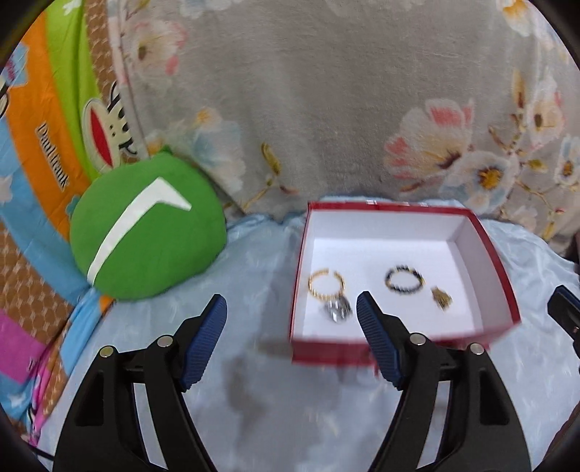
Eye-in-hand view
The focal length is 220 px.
Of the pair the spot at (x=336, y=206) and the spot at (x=417, y=399), the one farther out is the spot at (x=336, y=206).
Of the pair the spot at (x=229, y=122) and the spot at (x=360, y=357), the one farther out is the spot at (x=229, y=122).
Of the pair the spot at (x=223, y=244) and the spot at (x=279, y=355), the one farther out is the spot at (x=223, y=244).
The spot at (x=317, y=397) has a depth from the camera of 22.7 centimeters.
The distance separating the spot at (x=317, y=397) and the spot at (x=229, y=122) is roughly 45.4 centimeters.
